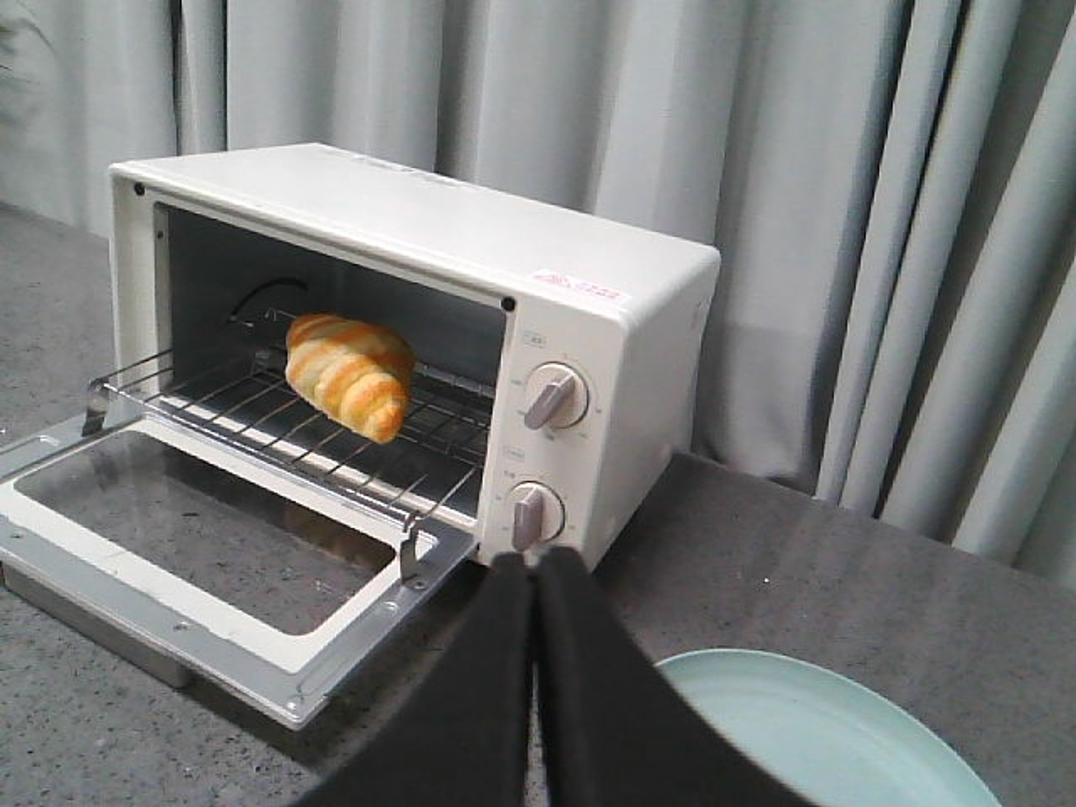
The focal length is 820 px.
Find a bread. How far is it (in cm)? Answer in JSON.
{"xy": [348, 365], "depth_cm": 53.0}
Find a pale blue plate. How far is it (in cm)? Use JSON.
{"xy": [831, 738], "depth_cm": 45.3}
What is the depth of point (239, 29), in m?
0.82
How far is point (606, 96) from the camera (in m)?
0.72
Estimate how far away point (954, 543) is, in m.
0.70
